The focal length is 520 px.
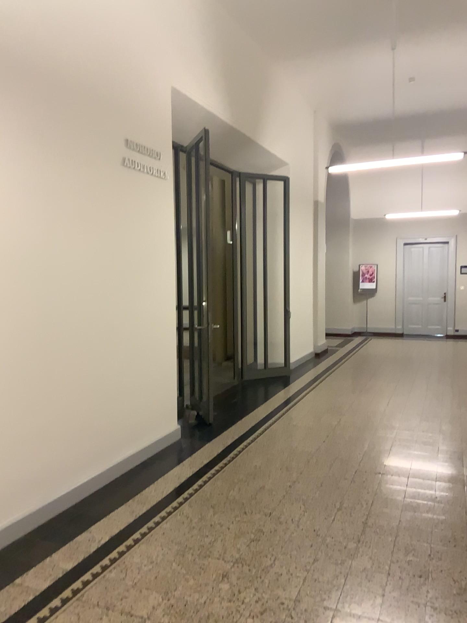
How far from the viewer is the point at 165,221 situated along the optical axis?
4.81 m

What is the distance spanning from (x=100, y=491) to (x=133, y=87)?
10.7ft

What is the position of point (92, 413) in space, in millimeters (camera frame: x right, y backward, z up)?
(-1053, -3893, -820)

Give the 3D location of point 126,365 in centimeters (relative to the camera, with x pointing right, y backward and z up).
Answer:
(-88, -431, -50)

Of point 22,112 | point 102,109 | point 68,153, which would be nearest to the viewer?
point 22,112

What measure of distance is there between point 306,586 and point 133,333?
244 centimetres

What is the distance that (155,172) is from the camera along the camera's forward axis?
466cm

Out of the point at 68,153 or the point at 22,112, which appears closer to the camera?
the point at 22,112

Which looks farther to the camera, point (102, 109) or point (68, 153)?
point (102, 109)

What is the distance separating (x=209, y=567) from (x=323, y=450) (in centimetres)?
205

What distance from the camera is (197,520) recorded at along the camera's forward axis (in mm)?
3387

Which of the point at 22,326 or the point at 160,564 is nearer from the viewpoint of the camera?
the point at 160,564

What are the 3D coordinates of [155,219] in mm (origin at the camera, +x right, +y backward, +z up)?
(-692, -4664, 771)

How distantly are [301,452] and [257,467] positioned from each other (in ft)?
1.68

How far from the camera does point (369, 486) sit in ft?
12.8

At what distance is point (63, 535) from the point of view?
10.6 feet

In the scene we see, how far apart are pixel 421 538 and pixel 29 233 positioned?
3053 mm

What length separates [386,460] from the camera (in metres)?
4.41

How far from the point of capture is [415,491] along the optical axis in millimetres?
3805

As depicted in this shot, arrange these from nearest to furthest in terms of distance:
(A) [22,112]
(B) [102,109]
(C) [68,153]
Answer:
(A) [22,112] < (C) [68,153] < (B) [102,109]

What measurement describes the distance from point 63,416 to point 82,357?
44 cm

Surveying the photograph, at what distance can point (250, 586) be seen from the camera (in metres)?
2.67

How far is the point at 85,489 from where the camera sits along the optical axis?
383cm
